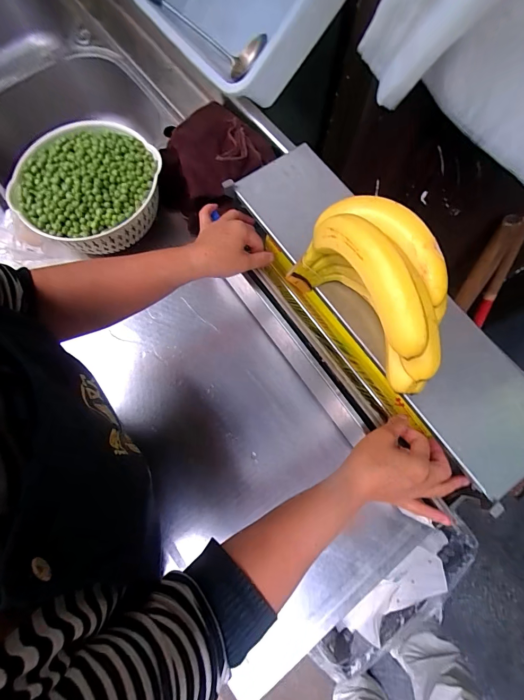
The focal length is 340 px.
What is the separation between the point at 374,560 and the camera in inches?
18.84

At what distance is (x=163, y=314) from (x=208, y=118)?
0.408 metres

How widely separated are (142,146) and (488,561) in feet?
5.247

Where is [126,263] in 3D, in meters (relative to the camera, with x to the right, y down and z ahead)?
(-0.152, -0.096, 0.381)

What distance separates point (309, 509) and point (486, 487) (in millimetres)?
201

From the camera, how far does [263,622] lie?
0.284 m

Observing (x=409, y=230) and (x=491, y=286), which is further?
(x=491, y=286)

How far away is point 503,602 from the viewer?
119.0 centimetres

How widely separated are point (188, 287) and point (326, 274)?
274 millimetres

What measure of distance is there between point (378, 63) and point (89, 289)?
42.6 cm

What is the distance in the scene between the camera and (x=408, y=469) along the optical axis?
343 mm

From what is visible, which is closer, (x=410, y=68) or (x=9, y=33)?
(x=410, y=68)

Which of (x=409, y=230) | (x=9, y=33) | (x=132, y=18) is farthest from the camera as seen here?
(x=9, y=33)

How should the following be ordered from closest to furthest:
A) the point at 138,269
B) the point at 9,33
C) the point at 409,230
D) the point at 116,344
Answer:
the point at 409,230 → the point at 138,269 → the point at 116,344 → the point at 9,33

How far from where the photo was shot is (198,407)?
0.539 metres

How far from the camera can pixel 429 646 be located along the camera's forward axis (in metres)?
1.017

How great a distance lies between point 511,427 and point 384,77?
1.426 feet

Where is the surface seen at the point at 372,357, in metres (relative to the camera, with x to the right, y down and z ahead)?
(0.132, 0.009, 0.409)

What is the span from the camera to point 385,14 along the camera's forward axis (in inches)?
13.54

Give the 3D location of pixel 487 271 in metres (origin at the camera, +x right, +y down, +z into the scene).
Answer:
(0.421, -0.147, 0.636)

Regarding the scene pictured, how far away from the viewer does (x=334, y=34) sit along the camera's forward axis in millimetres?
571

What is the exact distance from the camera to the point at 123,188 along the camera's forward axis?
543mm

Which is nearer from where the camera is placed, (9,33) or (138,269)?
(138,269)
